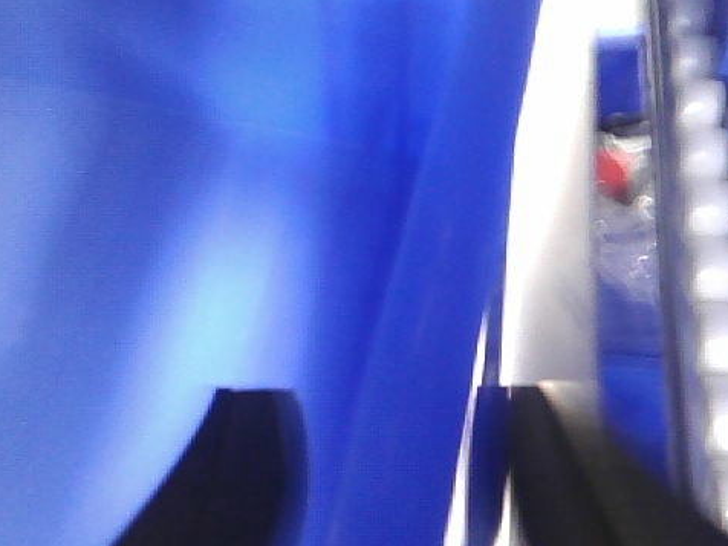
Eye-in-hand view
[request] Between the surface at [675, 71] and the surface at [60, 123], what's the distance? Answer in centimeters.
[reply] 35 centimeters.
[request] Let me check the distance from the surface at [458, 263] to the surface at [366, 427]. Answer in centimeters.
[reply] 4 centimeters.
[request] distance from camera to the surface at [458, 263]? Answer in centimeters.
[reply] 15 centimeters.
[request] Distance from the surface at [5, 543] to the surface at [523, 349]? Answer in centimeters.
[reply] 20 centimeters.
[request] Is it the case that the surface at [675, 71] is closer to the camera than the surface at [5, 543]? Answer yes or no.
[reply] No.
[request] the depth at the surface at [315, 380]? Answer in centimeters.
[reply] 28 centimeters.
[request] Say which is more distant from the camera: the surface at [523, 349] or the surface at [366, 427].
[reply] The surface at [523, 349].
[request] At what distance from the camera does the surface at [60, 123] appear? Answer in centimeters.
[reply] 33 centimeters.
